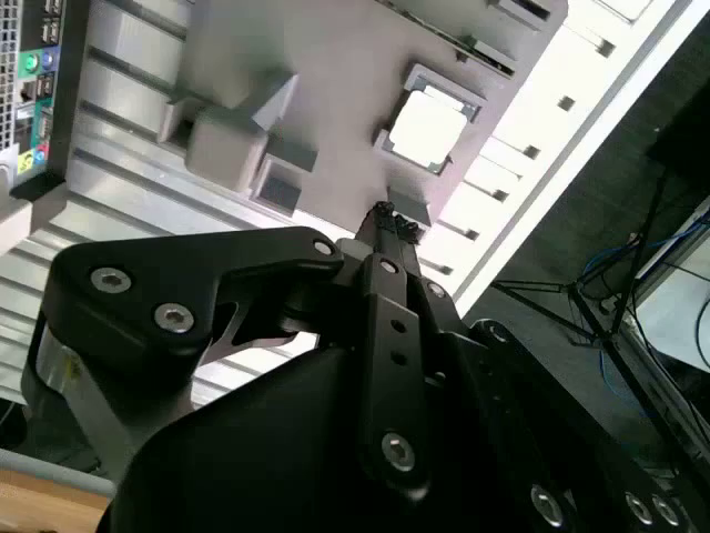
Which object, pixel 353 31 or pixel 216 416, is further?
pixel 353 31

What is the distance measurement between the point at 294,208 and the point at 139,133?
0.128 m

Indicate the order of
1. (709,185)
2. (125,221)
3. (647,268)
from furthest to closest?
(647,268), (709,185), (125,221)

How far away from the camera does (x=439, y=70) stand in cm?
29.4

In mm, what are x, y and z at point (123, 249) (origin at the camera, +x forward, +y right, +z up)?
(81, -42, 3)

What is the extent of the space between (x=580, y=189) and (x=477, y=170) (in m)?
1.033

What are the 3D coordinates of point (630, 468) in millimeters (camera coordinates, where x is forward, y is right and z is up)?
(88, 56, -41)

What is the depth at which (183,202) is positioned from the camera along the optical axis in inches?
14.07

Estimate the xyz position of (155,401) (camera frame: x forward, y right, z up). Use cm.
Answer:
(6.9, -3.1, -2.2)

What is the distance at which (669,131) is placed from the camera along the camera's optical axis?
44.41 inches

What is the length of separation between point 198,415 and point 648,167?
1.418 m

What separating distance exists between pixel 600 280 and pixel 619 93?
1.223 metres

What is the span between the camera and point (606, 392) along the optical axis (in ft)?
5.431

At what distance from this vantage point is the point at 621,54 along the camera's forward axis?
0.301m

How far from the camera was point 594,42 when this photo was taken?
0.975 feet

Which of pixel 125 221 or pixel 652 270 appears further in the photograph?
pixel 652 270

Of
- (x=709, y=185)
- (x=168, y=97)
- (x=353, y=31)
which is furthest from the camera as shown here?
(x=709, y=185)

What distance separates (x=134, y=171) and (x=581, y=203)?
4.016 ft

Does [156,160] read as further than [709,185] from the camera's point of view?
No

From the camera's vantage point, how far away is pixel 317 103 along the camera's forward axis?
0.309 m

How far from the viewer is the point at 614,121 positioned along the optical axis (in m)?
0.323

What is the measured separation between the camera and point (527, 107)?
1.056 ft

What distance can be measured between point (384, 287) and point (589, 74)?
29.0 cm
